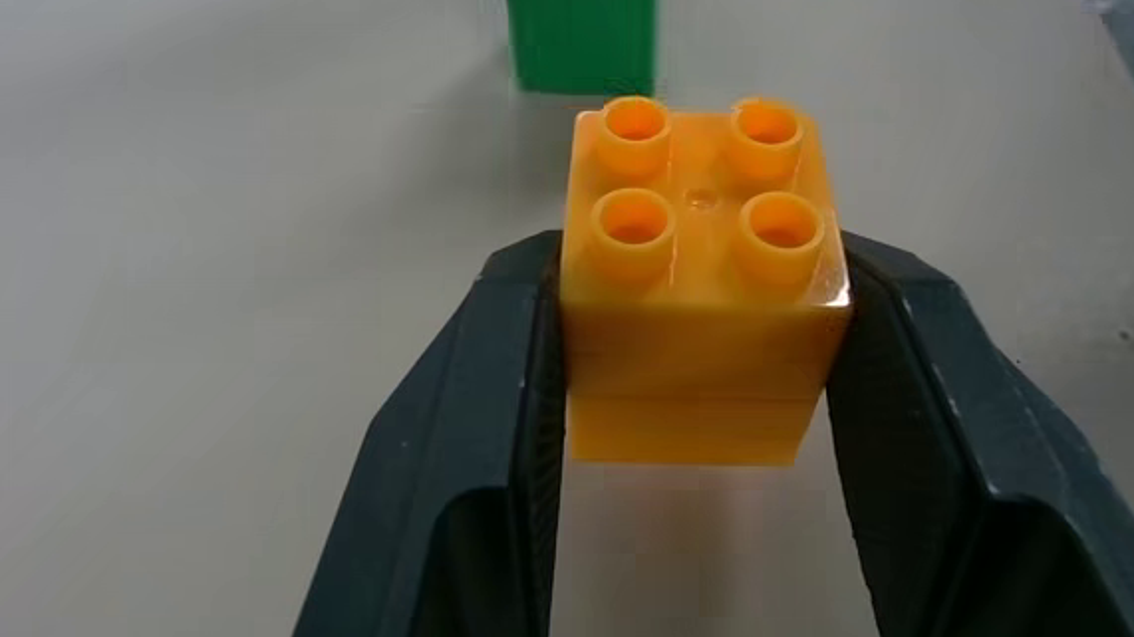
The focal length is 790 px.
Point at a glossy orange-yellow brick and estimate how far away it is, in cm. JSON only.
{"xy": [694, 274], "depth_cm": 8.6}
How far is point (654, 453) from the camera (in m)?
0.107
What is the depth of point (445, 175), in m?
0.160
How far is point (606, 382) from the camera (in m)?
0.094
